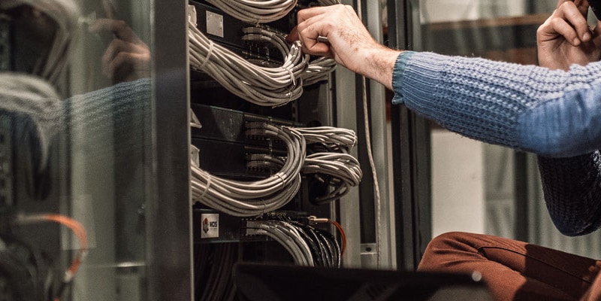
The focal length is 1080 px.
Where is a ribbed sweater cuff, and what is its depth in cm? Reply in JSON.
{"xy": [400, 75], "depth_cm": 155.1}
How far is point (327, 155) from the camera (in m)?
2.229
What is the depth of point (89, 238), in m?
1.475
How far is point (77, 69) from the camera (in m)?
1.462
